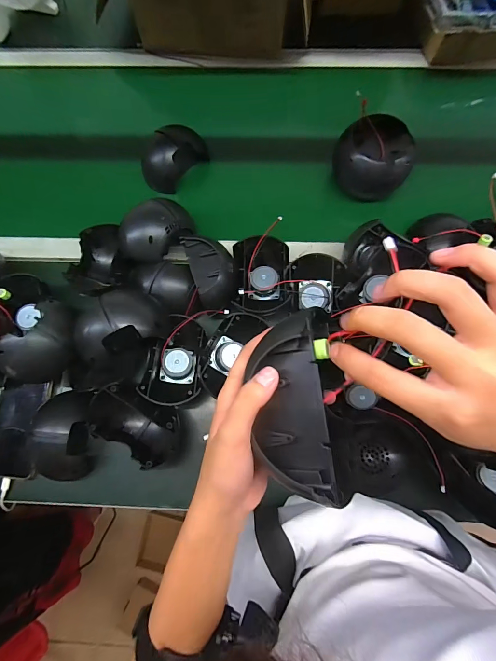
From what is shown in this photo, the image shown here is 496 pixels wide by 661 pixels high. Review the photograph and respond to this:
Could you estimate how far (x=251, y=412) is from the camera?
21.0cm

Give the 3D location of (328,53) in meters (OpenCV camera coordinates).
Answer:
(0.168, -0.581, 0.691)

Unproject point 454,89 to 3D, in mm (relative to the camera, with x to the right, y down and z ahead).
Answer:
(475, -553, 758)

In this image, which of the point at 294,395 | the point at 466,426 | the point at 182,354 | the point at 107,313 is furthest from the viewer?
the point at 182,354

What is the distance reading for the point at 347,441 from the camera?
0.260m

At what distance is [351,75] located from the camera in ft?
2.497

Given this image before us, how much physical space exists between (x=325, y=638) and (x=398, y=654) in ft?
0.138

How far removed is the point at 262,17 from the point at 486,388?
2.519ft

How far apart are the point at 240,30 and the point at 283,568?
860 millimetres

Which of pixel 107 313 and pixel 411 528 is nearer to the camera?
pixel 411 528

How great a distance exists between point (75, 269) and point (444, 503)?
649 millimetres

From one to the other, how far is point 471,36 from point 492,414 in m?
0.810

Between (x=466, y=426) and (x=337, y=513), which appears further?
(x=337, y=513)

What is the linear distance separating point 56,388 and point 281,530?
0.411m

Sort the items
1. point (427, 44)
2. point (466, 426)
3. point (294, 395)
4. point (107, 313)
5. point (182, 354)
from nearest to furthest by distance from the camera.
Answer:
1. point (466, 426)
2. point (294, 395)
3. point (107, 313)
4. point (182, 354)
5. point (427, 44)

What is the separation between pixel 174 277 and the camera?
52.2 centimetres

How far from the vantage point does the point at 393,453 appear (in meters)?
0.435

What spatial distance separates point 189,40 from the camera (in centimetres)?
67.6

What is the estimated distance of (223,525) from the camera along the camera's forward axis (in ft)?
0.757

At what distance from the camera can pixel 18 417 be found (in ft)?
1.658

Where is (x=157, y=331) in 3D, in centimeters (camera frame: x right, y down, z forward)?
(-12.5, 0.2, 45.7)

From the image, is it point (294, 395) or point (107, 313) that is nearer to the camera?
point (294, 395)

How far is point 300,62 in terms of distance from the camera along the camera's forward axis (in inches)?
27.39
